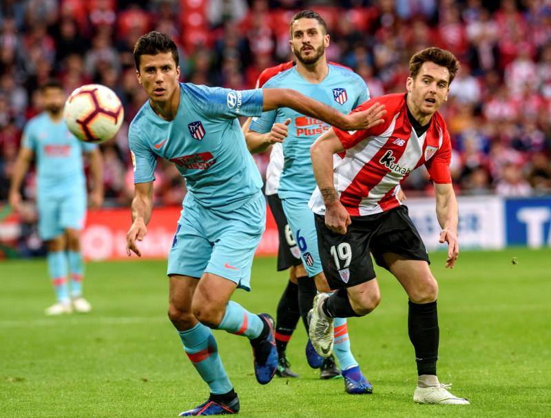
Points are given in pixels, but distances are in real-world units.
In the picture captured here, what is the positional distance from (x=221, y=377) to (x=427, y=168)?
2144 millimetres

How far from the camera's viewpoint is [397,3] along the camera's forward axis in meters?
48.7

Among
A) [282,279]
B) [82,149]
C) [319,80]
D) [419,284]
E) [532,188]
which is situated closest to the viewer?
[419,284]

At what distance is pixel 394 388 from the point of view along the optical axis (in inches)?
533

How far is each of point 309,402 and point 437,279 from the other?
56.4 ft

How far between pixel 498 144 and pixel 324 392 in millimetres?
29193

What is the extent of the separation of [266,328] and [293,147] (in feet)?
8.64

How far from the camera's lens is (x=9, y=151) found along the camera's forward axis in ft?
123

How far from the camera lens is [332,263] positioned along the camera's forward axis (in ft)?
41.7

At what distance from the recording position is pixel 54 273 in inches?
969

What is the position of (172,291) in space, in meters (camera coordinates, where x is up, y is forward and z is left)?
(-0.55, 12.22, 0.68)

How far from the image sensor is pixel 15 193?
24.9 meters

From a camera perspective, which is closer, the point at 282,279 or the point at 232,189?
the point at 232,189

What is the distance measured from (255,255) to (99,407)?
2512 centimetres

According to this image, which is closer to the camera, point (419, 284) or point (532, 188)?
point (419, 284)

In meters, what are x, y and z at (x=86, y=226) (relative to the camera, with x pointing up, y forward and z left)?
(-0.34, 36.72, 3.75)

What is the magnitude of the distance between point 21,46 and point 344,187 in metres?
30.2

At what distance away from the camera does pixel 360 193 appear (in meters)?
12.6

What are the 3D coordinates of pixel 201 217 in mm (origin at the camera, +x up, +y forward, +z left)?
(-56, 12562, 503)

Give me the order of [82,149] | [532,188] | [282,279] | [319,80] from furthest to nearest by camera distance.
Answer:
[532,188]
[282,279]
[82,149]
[319,80]

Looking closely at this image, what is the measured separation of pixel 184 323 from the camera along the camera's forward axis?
12156 millimetres

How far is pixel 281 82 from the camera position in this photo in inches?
586

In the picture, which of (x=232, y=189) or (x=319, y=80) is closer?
(x=232, y=189)
